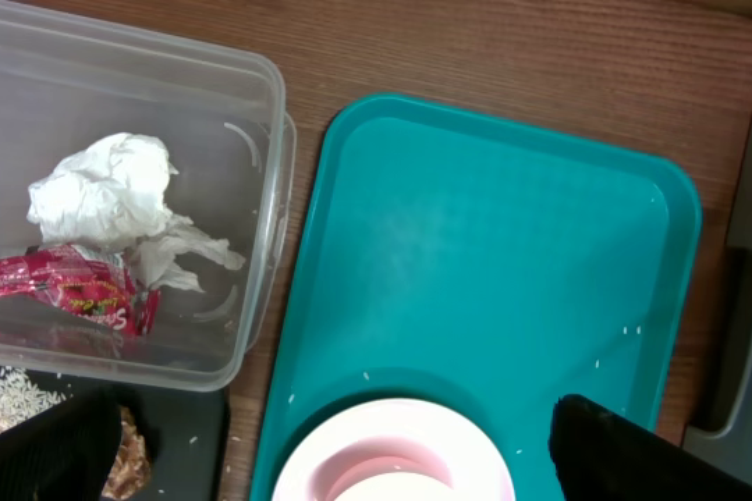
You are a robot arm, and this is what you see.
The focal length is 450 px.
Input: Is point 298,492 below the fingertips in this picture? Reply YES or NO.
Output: YES.
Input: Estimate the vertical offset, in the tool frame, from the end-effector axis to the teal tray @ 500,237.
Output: 0.075 m down.
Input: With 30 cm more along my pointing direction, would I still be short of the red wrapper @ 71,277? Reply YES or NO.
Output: NO.
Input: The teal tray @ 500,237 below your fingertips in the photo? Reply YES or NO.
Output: NO.
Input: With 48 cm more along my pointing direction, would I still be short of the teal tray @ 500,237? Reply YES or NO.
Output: NO.
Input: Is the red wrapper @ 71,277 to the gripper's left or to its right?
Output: Left.
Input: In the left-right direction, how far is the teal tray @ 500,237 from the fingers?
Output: 0.130 m to the right.
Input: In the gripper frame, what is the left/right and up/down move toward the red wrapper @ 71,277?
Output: 0.168 m to the left; 0.069 m down.
